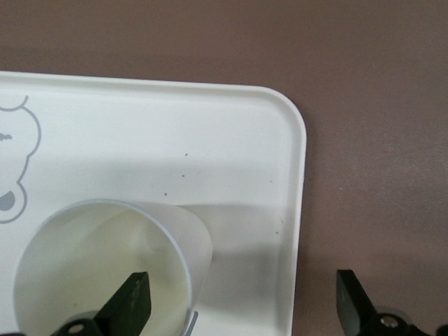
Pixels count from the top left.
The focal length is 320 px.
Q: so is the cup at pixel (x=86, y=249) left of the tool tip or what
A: yes
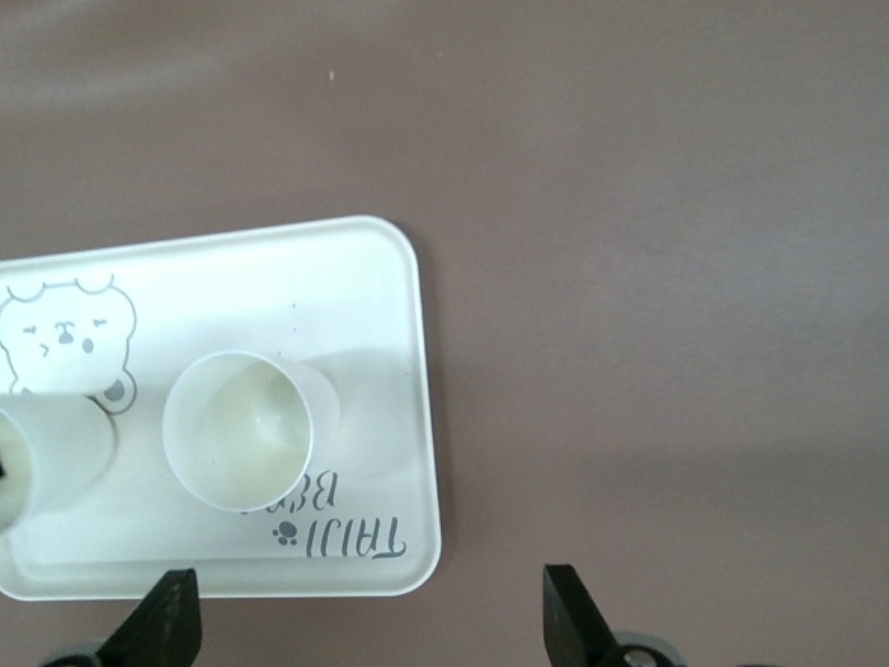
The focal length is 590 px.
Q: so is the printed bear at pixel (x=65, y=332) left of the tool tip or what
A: yes
